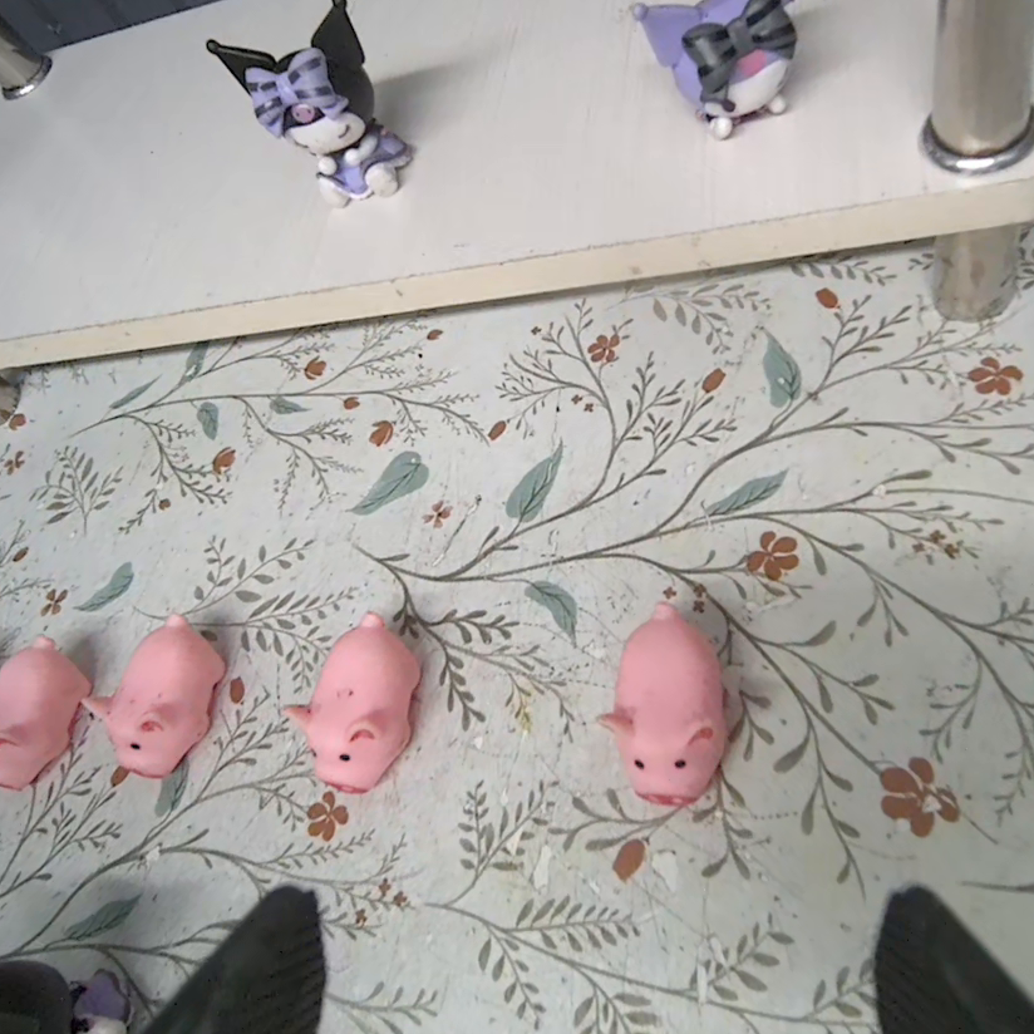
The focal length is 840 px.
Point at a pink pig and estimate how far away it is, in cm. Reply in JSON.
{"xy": [355, 717], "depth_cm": 25.8}
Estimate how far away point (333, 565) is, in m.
0.320
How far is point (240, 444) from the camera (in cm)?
36.6
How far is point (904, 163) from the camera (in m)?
0.240
